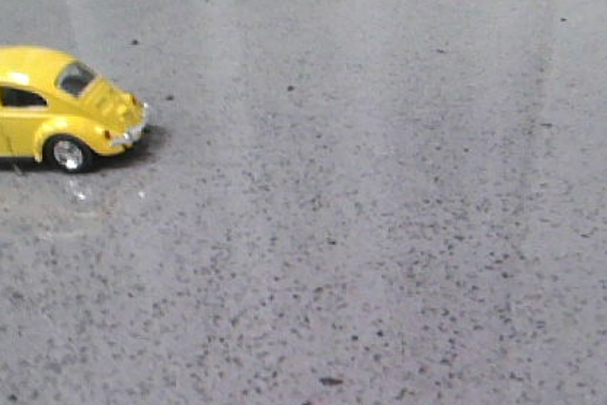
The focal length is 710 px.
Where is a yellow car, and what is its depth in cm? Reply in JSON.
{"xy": [13, 102], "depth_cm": 28.6}
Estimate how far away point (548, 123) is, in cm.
31.4
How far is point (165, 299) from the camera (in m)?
0.224
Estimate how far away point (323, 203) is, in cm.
26.8
